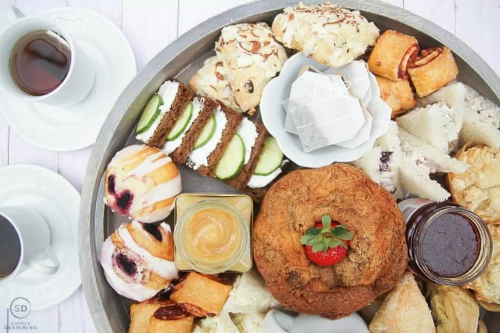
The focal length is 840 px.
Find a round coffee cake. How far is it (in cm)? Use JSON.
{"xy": [343, 208], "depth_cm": 80.3}
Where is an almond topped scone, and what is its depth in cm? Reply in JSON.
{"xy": [249, 60], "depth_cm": 83.9}
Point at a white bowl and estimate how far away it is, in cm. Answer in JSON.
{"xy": [294, 142], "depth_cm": 85.0}
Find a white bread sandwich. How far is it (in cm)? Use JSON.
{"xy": [385, 161], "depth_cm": 85.1}
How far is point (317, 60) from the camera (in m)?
0.841
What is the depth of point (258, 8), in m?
0.867
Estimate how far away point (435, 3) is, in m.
0.962
